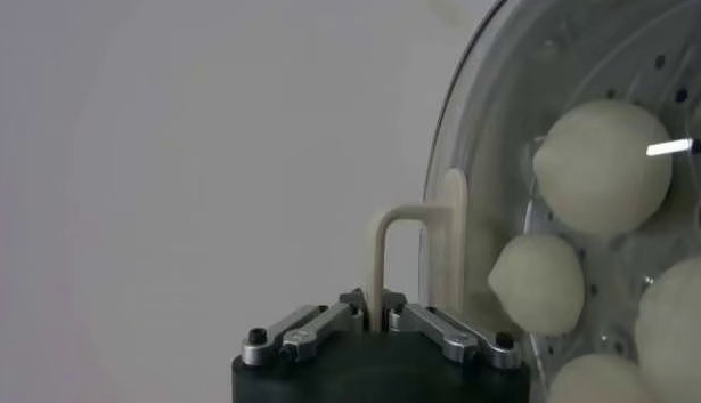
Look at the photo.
depth margin the surface at 83,26 over the surface at 694,211 ... 13.1 in.
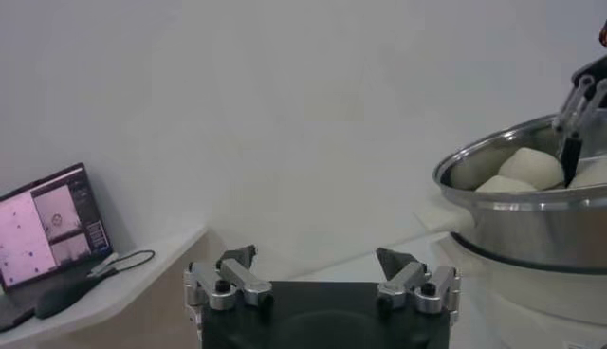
depth margin the laptop at 51,223 over the surface at 496,66 ... 5.9 in.
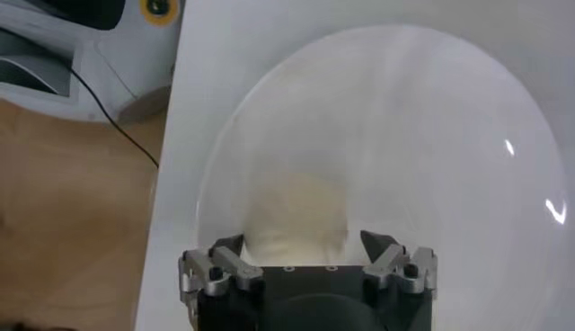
depth margin the surface at 36,243 over the bun at 296,216 ... 25.6 in.
